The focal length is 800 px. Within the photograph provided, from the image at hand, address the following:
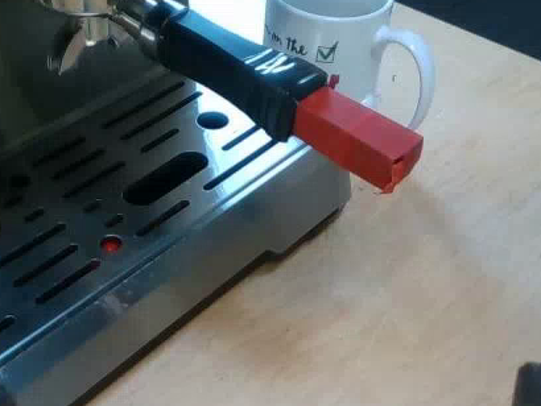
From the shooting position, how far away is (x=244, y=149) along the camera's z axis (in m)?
0.45

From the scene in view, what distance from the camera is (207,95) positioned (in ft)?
1.59

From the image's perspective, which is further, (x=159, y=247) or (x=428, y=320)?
(x=428, y=320)

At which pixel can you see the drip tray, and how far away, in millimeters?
(9, 274), 362 millimeters

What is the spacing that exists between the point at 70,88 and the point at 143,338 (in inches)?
6.10

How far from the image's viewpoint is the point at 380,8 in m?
0.53

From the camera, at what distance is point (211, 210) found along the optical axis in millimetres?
406

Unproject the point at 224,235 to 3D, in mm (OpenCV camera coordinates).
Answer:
(-23, 16, 404)

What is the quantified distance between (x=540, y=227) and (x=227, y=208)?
0.698 ft

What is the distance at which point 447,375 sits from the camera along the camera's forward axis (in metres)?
0.41

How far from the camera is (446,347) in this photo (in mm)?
425

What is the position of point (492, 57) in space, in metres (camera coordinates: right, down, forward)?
(0.178, -0.116, 0.660)

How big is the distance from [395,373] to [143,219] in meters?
0.15

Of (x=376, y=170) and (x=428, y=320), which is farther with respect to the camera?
(x=428, y=320)

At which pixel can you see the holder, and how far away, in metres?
(207, 50), 0.325 metres

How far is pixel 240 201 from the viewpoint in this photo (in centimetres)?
41.4

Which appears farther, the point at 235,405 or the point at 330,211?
the point at 330,211

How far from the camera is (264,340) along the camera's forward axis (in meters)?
0.42

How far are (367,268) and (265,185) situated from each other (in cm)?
8.6

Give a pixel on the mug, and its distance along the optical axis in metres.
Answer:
(333, 24), 0.491 metres
